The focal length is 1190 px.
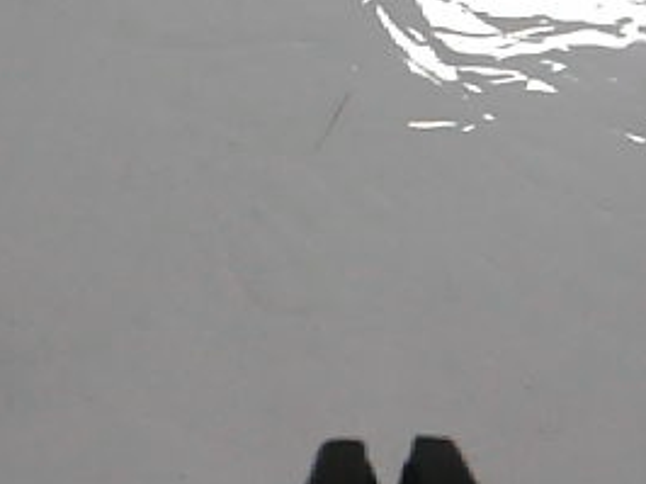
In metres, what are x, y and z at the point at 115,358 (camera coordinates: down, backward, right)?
(0.027, -0.286, -0.049)

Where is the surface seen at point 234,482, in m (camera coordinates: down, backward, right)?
(0.055, -0.278, -0.020)

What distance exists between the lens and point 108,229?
0.29 meters

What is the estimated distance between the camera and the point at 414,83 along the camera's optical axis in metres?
0.30

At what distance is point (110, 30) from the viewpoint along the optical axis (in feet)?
1.01

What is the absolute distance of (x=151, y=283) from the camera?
0.952 ft

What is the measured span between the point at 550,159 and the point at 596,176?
0.01 m

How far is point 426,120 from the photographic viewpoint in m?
0.29

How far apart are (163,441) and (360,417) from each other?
4.6 cm

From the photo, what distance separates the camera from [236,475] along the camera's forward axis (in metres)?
0.28

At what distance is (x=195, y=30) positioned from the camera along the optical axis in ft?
1.00

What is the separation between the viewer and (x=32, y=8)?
0.31m

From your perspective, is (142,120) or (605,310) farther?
(142,120)

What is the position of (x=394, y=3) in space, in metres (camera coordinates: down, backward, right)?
(-0.061, -0.304, 0.018)

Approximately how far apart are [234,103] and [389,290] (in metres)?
0.06

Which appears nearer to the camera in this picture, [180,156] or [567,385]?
[567,385]

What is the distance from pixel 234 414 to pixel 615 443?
88 millimetres

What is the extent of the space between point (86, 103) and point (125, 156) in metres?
0.02

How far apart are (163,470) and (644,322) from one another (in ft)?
0.38

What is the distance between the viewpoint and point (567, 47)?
29.8 cm
